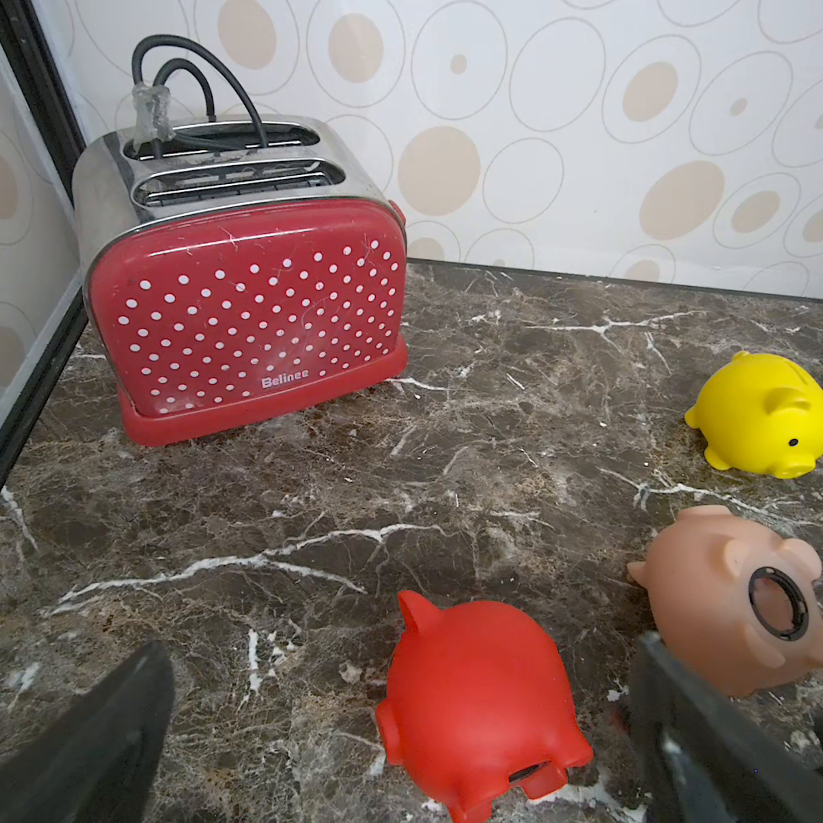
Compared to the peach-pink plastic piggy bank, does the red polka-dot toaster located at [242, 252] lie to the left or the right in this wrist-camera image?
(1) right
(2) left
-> 2
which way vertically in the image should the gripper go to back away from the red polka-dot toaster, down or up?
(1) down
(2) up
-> 1
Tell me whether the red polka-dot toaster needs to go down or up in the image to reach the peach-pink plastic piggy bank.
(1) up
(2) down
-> 2
